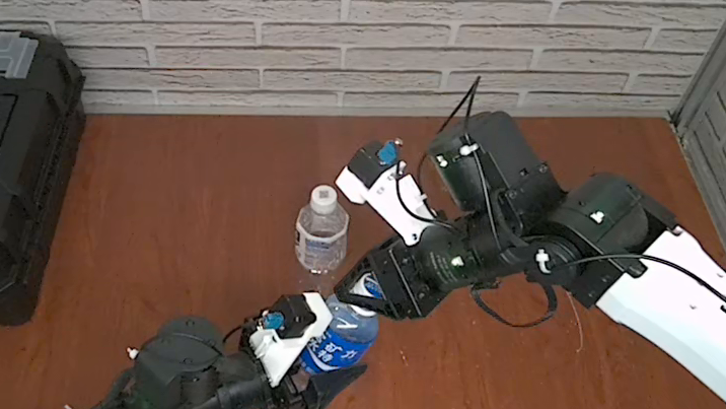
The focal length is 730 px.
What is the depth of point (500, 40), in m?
1.16
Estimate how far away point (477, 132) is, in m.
0.53
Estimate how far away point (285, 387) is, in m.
0.67
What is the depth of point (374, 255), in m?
0.62
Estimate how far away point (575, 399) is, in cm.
92.6
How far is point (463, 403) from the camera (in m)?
0.92
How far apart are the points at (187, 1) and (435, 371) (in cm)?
64.1
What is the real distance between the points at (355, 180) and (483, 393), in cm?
43.4
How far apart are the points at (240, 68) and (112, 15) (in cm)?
21.9
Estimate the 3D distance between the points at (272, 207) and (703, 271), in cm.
70.2
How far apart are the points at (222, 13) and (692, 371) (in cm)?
83.8
